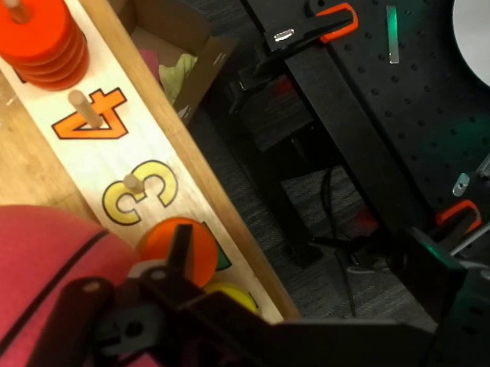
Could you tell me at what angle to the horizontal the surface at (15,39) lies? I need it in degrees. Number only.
4
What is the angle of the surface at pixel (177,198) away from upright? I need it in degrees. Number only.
89
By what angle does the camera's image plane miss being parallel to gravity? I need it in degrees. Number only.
79
